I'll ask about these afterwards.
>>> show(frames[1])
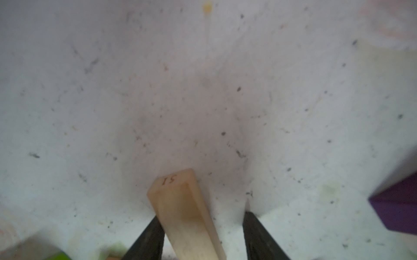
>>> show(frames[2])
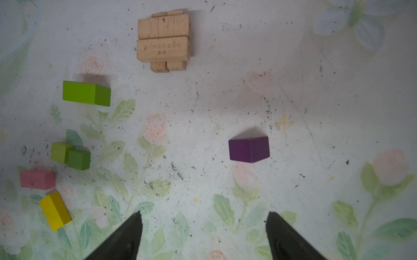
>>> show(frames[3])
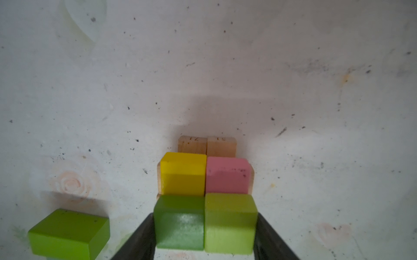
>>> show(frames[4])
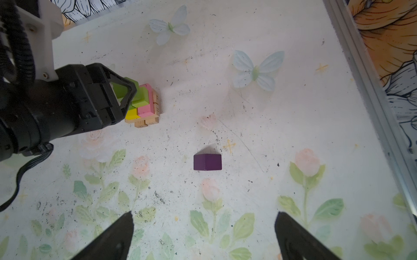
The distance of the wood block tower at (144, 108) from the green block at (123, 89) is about 63 millimeters.
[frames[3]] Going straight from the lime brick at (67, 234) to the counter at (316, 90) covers 260 millimeters.
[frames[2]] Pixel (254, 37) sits 208 millimeters from the camera.
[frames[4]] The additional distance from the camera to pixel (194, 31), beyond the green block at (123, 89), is 119 millimeters.
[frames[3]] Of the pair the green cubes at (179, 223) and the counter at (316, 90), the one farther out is the counter.
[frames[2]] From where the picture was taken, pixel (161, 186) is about 246 millimeters away.
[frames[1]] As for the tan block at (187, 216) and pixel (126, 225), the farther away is pixel (126, 225).
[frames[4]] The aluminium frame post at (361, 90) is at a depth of 268 millimeters.
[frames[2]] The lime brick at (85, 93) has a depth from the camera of 224 millimeters.
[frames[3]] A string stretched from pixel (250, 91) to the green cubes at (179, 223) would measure 105 millimeters.
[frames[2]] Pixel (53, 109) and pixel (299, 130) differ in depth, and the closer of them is pixel (299, 130).
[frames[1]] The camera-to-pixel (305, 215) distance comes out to 94 millimeters.
